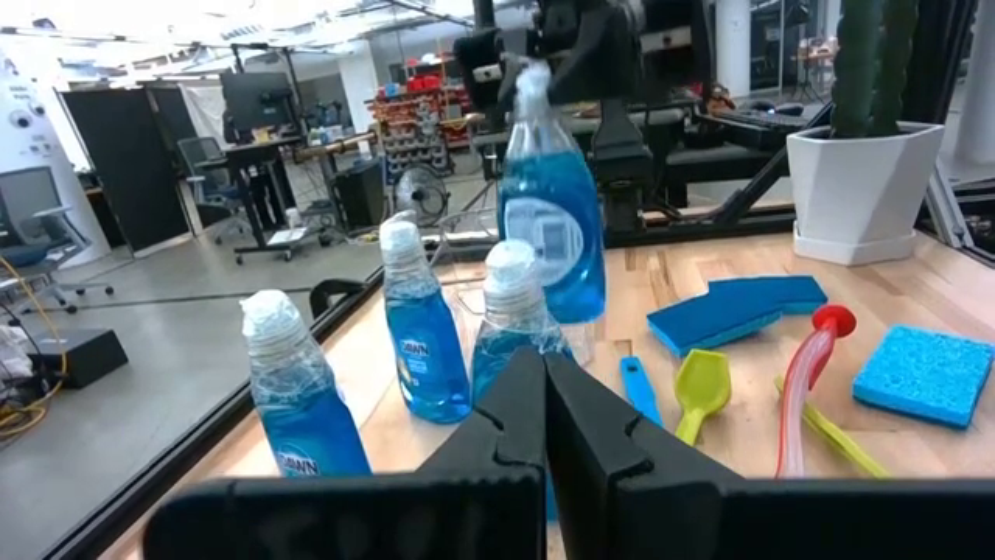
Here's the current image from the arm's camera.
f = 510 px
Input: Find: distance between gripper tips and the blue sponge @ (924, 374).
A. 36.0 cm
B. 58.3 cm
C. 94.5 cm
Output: A
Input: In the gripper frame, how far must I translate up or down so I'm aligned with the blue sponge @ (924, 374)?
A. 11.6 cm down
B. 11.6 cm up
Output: A
